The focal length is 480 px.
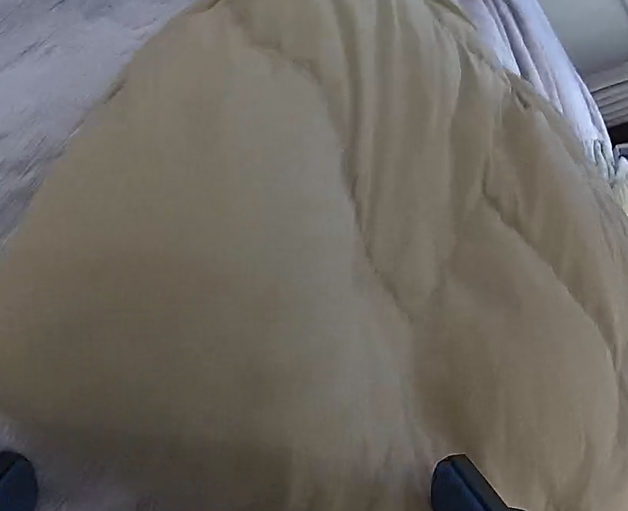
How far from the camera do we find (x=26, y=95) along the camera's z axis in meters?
0.116

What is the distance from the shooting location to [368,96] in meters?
0.167

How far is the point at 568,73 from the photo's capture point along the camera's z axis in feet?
3.030

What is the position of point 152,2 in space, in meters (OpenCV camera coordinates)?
(-0.055, -0.097, 0.157)

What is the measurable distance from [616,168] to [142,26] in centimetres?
72.6

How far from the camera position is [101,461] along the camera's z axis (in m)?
0.103

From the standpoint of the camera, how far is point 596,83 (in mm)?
1426

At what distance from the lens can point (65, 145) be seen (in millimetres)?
122

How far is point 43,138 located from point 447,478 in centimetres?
14.5

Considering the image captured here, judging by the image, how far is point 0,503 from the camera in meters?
0.074

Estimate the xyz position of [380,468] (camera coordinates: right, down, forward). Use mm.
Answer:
(21, 60, 129)

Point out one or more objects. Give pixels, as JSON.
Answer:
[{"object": "large beige quilted garment", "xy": [327, 271]}]

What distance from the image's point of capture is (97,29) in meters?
0.138
